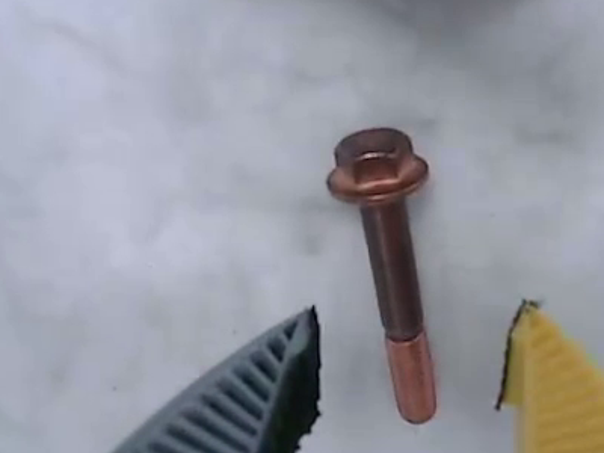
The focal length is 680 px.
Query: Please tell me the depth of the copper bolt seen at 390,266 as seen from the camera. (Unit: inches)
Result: 5.9in.
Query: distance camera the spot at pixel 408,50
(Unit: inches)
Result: 5.4in.
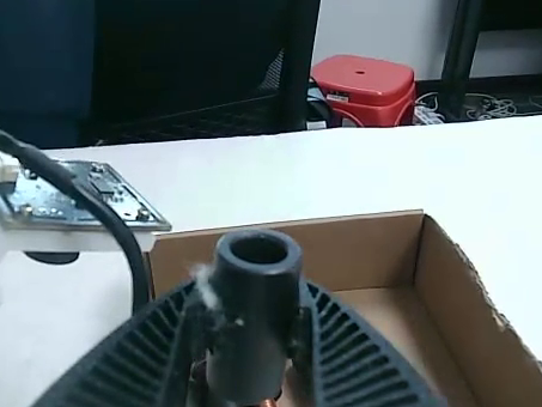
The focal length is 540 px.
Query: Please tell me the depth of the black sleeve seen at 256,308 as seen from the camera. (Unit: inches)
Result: 4.6in.
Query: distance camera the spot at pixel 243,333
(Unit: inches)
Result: 4.7in.
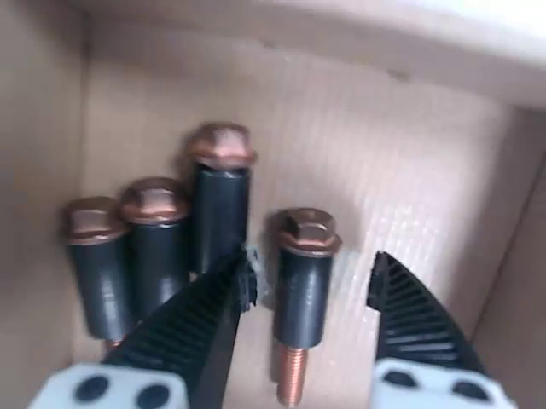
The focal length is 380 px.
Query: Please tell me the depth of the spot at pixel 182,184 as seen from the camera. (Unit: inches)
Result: 5.1in.
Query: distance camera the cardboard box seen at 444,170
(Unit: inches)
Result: 5.3in.
